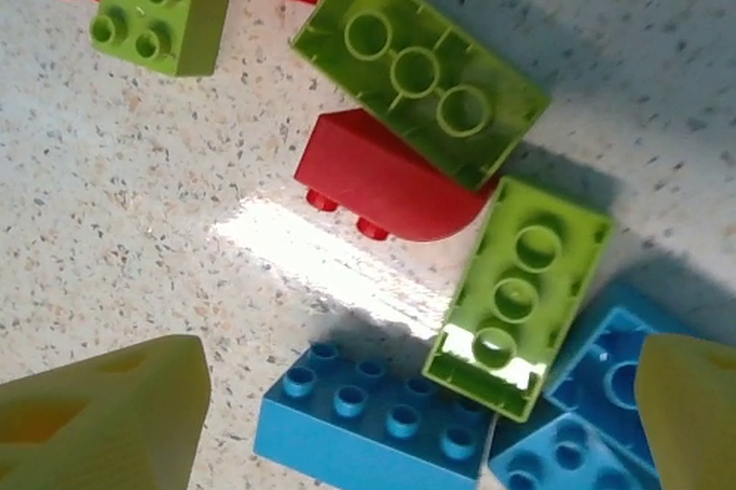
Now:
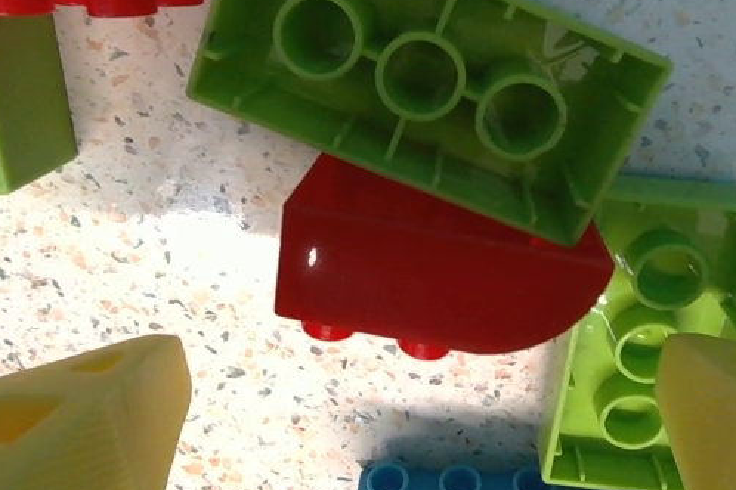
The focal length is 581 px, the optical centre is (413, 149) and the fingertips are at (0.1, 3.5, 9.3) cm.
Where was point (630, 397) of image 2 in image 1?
[496, 330]
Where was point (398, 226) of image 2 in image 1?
[375, 146]
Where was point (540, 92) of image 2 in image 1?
[477, 100]
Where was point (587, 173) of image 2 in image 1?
[492, 154]
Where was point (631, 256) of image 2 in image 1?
[517, 229]
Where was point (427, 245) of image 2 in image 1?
[388, 161]
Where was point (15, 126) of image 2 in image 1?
[191, 41]
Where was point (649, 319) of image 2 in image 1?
[520, 276]
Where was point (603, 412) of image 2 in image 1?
[476, 335]
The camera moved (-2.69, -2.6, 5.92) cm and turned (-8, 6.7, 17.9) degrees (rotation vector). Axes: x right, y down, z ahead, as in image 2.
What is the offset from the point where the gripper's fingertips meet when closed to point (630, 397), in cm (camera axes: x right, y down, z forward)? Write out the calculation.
Same point in image 1: (496, 330)
Lens distortion: small
Corrected for the turn = (496, 330) rotated by (8, -6.7, -17.9) degrees = (464, 221)
Disparity in y = 221 - 397 = -176 px
Pixels from centre = 221 - 149 = 72 px
Depth = (focal length * move down - pixels from centre * move ahead) / disparity = (581 * (-2.6) - 72 * 5.92) / (-176) = (-1510.6 - 426.24) / (-176) = -1936.84 / (-176) = 11.0 cm
Right of the camera = (x - centre x) * depth / focal length = (630 - 413) * 11.0 / 581 = 4.1 cm
Down from the camera = (y - centre y) * depth / focal length = (397 - 149) * 11.0 / 581 = 4.7 cm
From the fingertips = (right, down, depth) - fingertips = (4.1, 4.7, 11.0) - (0.1, 3.5, 9.3) = (4.0, 1.2, 1.7) cm
If I closed now, would that point be between the fingertips? no
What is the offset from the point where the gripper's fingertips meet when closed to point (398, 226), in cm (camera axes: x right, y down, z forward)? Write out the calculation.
Same point in image 1: (375, 146)
Lens distortion: small
Corrected for the turn = (375, 146) rotated by (8, -6.7, -17.9) degrees = (294, 88)
Disparity in y = 88 - 226 = -138 px
Pixels from centre = 88 - 149 = -61 px
Depth = (focal length * move down - pixels from centre * move ahead) / disparity = (581 * (-2.6) - (-61) * 5.92) / (-138) = (-1510.6 - (-361.12)) / (-138) = -1149.48 / (-138) = 8.3 cm
Right of the camera = (x - centre x) * depth / focal length = (398 - 413) * 8.3 / 581 = -0.2 cm
Down from the camera = (y - centre y) * depth / focal length = (226 - 149) * 8.3 / 581 = 1.1 cm
From the fingertips = (right, down, depth) - fingertips = (-0.2, 1.1, 8.3) - (0.1, 3.5, 9.3) = (-0.3, -2.4, -1.0) cm
If I closed now, would that point be between the fingertips? no
